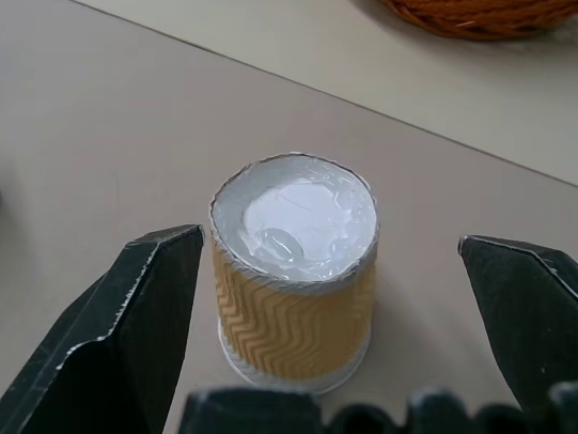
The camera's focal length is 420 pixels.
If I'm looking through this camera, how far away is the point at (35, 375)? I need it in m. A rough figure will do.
Depth: 0.06 metres.
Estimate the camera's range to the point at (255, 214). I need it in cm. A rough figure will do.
Around 14 centimetres.
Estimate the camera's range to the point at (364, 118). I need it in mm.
That's 291 millimetres.
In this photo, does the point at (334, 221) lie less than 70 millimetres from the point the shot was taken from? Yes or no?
No.
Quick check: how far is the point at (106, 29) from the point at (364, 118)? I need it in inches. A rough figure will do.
Looks like 10 inches.
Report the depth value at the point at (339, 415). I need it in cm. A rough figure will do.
5 centimetres.
